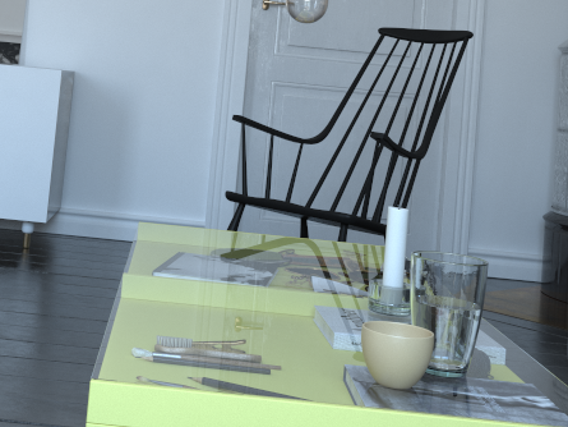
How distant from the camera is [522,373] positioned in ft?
29.0

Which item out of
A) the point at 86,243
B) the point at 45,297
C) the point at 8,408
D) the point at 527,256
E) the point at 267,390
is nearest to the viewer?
the point at 8,408

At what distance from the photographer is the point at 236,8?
5027mm

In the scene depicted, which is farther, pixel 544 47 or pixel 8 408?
pixel 544 47

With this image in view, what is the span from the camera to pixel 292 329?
306 inches

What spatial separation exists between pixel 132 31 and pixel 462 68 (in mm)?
1499

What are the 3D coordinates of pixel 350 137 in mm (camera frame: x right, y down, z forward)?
(302, -345, 5222)

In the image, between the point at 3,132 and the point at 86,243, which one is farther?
the point at 86,243

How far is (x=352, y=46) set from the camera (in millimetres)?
5174

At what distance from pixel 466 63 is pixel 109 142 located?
1650 mm

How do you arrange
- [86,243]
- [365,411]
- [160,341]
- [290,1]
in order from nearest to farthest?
1. [365,411]
2. [290,1]
3. [86,243]
4. [160,341]

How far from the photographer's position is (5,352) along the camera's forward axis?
2988 mm

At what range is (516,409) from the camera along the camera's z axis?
875cm

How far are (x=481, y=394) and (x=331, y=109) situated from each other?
399 centimetres

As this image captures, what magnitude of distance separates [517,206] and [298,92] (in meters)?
1.09

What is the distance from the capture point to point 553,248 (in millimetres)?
4885

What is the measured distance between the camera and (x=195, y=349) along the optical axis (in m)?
7.83

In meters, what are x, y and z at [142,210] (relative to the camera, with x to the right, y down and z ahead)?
(-0.63, -0.01, 5.12)

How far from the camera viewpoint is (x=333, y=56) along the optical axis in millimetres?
5181

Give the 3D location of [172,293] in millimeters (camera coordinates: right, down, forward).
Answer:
(-675, 474, 7018)

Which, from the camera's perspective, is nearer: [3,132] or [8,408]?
[8,408]

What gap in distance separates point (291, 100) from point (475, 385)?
396 centimetres

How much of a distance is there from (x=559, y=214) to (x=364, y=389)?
12.7ft
